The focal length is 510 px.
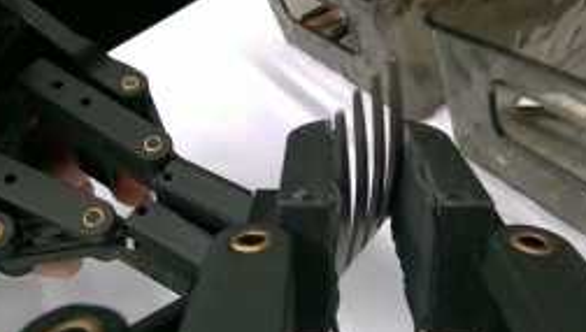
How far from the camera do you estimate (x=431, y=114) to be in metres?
0.265

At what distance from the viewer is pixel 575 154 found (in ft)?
0.706

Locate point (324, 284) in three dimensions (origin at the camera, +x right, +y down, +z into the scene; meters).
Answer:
(0.005, 0.017, 0.073)

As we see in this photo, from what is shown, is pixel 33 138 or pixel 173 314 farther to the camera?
pixel 33 138

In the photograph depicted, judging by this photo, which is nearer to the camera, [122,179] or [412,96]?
[122,179]

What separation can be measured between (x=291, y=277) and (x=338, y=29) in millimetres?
300

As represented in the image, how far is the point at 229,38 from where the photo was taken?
0.408 meters

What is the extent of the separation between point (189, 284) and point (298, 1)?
0.846ft

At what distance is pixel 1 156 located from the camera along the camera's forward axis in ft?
0.443

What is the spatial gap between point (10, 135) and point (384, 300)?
5.82 inches

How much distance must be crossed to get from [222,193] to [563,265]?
0.306 ft

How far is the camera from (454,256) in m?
0.073

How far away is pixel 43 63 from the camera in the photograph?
0.493 feet

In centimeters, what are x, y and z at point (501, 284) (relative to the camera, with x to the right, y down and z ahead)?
(2.6, 1.4, 6.2)

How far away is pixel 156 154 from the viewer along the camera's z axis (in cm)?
14.3

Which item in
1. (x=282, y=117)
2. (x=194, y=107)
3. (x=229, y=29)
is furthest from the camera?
(x=229, y=29)

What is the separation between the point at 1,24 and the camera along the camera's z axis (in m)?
0.150

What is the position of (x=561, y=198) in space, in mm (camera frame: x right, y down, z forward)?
(101, 12, 188)

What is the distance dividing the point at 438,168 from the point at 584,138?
17.5 centimetres

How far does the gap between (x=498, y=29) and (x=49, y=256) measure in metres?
0.196

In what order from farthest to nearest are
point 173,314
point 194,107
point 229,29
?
point 229,29
point 194,107
point 173,314

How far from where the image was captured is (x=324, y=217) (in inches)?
2.78
